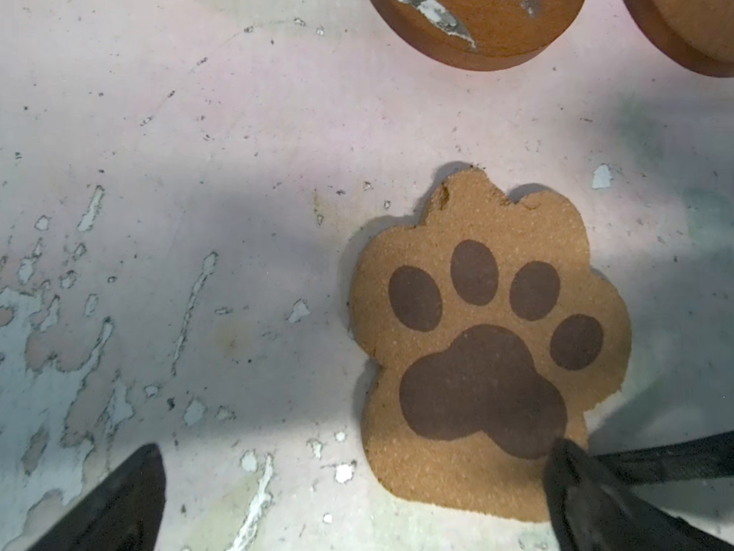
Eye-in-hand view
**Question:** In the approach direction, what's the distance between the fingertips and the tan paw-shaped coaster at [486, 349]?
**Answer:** 5.9 cm.

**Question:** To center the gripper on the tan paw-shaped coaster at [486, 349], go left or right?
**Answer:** Right.

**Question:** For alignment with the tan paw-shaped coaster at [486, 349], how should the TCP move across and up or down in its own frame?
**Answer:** Right 5.3 cm, down 2.6 cm.

